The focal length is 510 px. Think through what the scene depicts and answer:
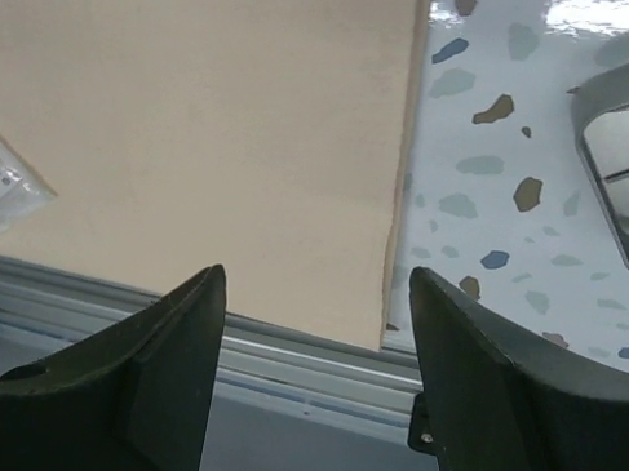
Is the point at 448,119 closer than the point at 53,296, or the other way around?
the point at 448,119

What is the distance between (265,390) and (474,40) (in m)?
0.326

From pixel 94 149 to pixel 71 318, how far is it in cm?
21.3

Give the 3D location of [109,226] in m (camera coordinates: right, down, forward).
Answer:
(-0.138, -0.006, 0.343)

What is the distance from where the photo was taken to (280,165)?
0.265m

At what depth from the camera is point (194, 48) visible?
0.235 m

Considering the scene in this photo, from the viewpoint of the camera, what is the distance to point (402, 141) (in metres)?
0.234

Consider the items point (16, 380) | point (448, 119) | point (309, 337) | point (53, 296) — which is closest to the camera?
point (16, 380)

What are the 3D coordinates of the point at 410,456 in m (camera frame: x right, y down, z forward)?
(0.081, 0.186, 0.433)

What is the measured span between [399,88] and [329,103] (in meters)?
0.034

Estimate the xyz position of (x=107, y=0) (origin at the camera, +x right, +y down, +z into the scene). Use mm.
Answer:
(-96, -110, 232)

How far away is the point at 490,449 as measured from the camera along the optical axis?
8.0cm

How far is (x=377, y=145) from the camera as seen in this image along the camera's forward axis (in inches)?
9.36

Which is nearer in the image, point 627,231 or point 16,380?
point 16,380

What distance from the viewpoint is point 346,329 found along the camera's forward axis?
1.076ft

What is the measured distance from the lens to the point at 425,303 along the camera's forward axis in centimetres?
12.7

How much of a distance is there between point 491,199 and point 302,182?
96mm

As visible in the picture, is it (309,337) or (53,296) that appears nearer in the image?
(309,337)

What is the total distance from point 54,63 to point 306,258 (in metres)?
0.174

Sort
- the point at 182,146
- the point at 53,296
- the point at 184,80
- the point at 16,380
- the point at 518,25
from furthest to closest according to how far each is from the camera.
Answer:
the point at 53,296
the point at 182,146
the point at 184,80
the point at 518,25
the point at 16,380

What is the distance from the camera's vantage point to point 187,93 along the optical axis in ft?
0.831

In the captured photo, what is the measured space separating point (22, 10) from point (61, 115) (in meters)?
0.059

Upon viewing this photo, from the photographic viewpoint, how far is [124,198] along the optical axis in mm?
321
